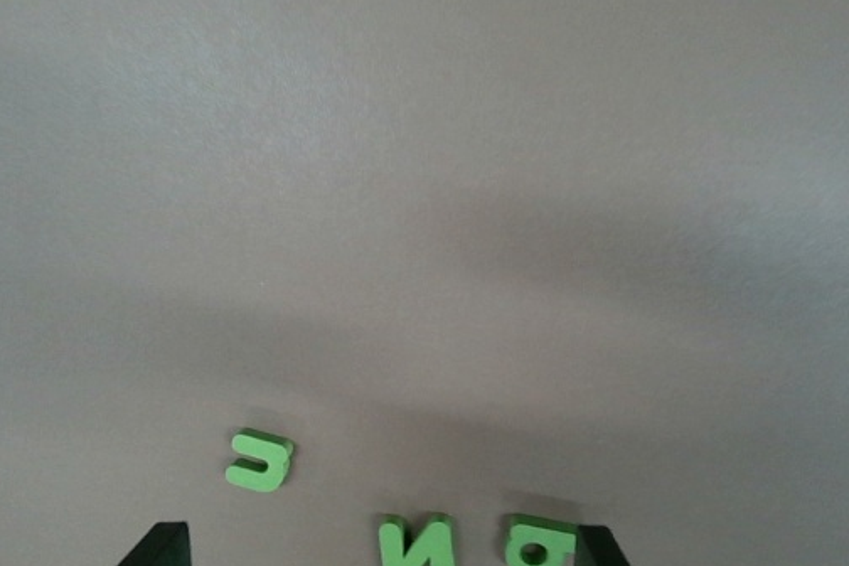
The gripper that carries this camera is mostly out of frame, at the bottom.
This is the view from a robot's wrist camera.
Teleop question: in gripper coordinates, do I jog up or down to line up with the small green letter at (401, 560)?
Down
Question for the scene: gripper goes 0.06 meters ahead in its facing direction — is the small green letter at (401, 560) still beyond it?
Yep
